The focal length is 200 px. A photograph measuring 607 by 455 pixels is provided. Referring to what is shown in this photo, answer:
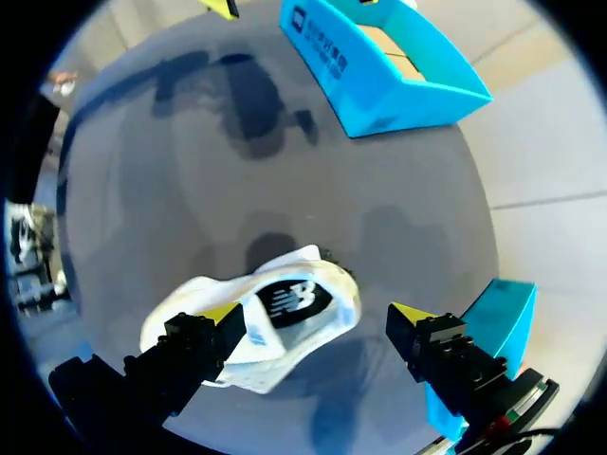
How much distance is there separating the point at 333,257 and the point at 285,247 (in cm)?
6.4

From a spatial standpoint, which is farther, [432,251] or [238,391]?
[432,251]

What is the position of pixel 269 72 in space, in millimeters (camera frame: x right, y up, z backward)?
(-80, 275, -253)

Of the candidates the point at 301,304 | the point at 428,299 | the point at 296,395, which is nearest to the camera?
the point at 301,304

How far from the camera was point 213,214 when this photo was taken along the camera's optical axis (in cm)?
23.2

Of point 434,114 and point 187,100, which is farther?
point 434,114

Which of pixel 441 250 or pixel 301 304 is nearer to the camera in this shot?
pixel 301 304

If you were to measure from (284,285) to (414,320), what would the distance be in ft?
0.50

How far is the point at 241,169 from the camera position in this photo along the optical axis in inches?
9.51

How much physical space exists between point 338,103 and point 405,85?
12.9cm

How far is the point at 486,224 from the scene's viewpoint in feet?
1.17

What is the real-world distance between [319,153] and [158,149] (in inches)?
9.78

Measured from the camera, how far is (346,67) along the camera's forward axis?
194mm

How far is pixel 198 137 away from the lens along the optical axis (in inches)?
8.96

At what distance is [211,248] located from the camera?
22.9 centimetres

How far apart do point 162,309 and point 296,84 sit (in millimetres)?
377

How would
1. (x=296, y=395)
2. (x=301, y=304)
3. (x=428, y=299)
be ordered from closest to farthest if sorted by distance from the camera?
(x=301, y=304) → (x=296, y=395) → (x=428, y=299)

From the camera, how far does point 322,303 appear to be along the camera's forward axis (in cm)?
21.2

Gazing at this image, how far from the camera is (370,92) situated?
187 millimetres

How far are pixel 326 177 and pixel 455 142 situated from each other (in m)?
0.34

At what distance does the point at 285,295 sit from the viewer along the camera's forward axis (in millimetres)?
207

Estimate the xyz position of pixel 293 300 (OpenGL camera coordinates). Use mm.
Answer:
(-25, -74, -209)

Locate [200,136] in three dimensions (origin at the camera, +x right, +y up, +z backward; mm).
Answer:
(-167, 139, -228)
